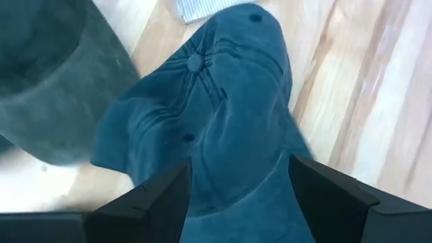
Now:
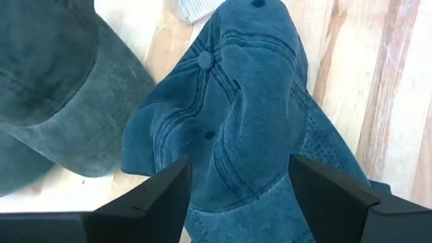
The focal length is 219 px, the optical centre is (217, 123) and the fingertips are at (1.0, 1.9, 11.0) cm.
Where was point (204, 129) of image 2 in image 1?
[183, 131]
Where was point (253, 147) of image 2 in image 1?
[231, 157]
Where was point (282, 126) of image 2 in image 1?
[262, 140]
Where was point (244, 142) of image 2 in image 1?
[223, 151]
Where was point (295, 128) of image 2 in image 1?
[273, 144]
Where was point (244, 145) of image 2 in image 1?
[223, 154]
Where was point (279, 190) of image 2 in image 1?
[251, 200]
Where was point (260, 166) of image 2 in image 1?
[236, 176]
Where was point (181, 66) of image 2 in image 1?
[170, 64]
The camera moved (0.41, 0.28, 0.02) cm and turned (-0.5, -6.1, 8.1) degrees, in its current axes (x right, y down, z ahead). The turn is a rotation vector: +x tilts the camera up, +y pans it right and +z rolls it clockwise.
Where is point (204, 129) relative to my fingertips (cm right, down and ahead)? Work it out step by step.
In image 1: (183, 131)
Lens distortion: small
Corrected for the turn = (183, 131) rotated by (0.5, 6.1, -8.1) degrees = (208, 132)
Parallax in x = 208 - 204 = 4 px, too small to triangulate
Depth: about 20.2 cm
Right of the camera = (x - centre x) * depth / focal length = (204 - 217) * 20.2 / 219 = -1.2 cm
Down from the camera = (y - centre y) * depth / focal length = (129 - 123) * 20.2 / 219 = 0.6 cm
Offset = (right, down, depth) - fingertips = (-1.2, 0.6, 20.2) - (1.0, 1.9, 11.0) = (-2.2, -1.3, 9.2) cm
Would the fingertips close on that exact spot? no
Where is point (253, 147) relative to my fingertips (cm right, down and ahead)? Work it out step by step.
In image 1: (231, 157)
Lens distortion: small
Corrected for the turn = (231, 157) rotated by (0.5, 6.1, -8.1) degrees = (259, 152)
Parallax in x = 259 - 253 = 6 px, too small to triangulate
Depth: about 14.3 cm
Right of the camera = (x - centre x) * depth / focal length = (253 - 217) * 14.3 / 219 = 2.4 cm
Down from the camera = (y - centre y) * depth / focal length = (147 - 123) * 14.3 / 219 = 1.6 cm
Offset = (right, down, depth) - fingertips = (2.4, 1.6, 14.3) - (1.0, 1.9, 11.0) = (1.4, -0.3, 3.3) cm
Would the fingertips close on that exact spot? no
